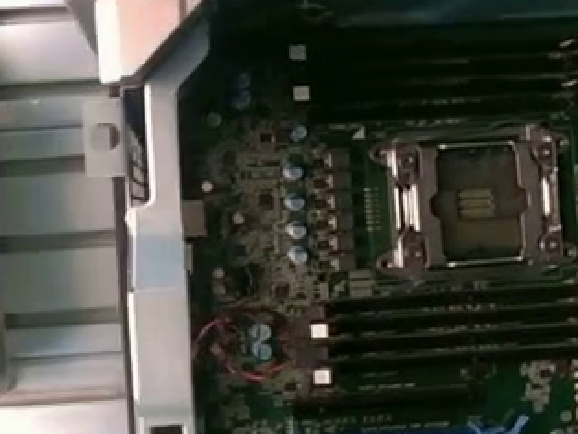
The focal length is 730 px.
Is it false that the processor socket sits right of the photo's centre?
Answer:
no
Would the centre of the photo get closer to the processor socket if the processor socket were nudged slightly rightward?
Answer:
no
